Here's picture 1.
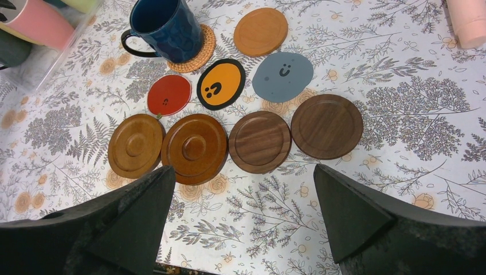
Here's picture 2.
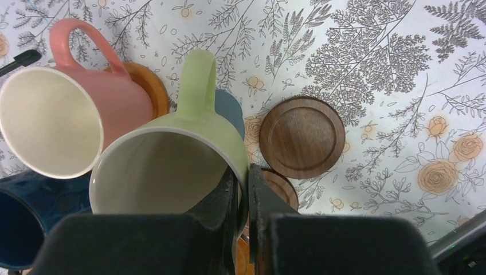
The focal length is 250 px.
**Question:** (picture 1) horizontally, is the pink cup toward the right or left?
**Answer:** left

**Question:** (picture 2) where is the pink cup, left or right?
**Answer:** left

